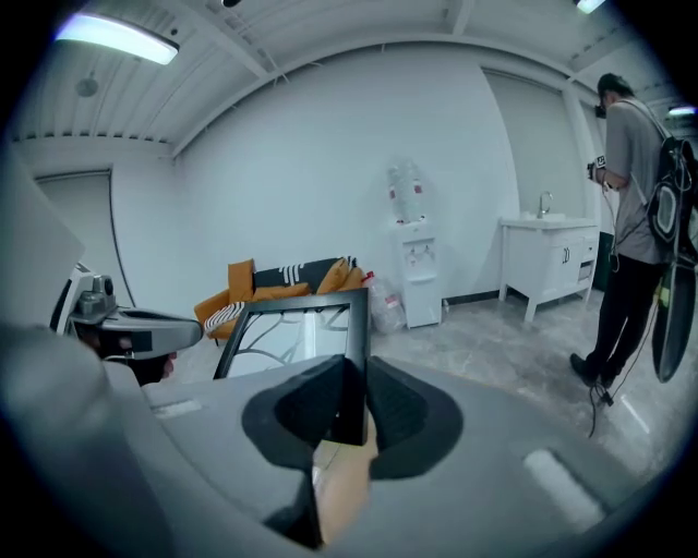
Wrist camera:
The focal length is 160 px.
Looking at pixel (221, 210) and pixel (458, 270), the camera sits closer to pixel (458, 270).
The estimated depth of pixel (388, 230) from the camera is 1.4 meters.
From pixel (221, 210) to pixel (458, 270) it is 2.7 meters.
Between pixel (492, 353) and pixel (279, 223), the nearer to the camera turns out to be pixel (492, 353).
